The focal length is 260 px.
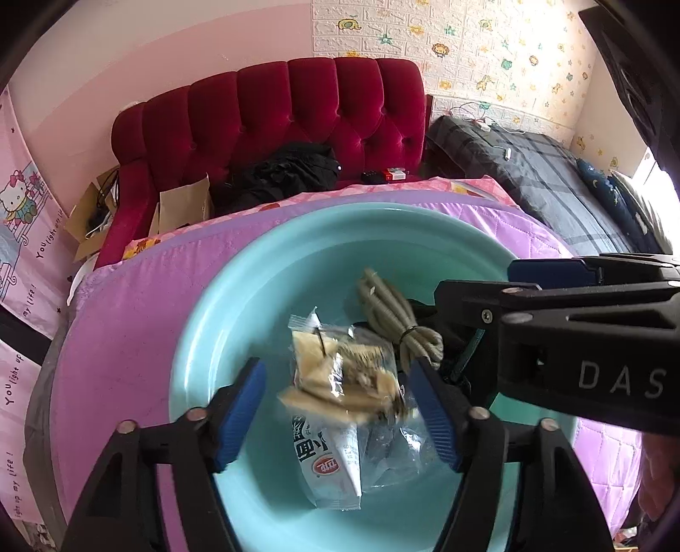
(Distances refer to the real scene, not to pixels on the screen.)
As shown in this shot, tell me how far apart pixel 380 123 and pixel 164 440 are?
1.083m

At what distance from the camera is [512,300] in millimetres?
74

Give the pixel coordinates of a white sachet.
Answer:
(336, 467)

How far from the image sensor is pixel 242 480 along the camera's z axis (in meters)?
0.122

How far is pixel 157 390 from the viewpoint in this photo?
0.674 feet

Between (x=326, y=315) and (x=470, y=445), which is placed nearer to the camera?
(x=470, y=445)

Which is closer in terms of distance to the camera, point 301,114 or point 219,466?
point 219,466

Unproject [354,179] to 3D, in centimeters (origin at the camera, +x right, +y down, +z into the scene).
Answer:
(7.5, -45.4, 96.7)

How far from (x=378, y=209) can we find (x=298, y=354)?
12.6 centimetres

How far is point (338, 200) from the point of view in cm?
34.7

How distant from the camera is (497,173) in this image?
0.787m

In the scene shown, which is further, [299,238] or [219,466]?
[299,238]

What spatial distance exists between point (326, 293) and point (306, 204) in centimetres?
17.4

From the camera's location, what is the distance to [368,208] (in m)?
0.198

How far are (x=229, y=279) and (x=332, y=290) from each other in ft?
0.298

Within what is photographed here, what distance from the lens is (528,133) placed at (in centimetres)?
104.1

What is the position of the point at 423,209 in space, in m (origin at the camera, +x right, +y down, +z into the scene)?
(0.072, -0.069, 0.197)

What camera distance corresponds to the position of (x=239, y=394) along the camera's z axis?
8.6 centimetres

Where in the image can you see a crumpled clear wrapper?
(395,459)
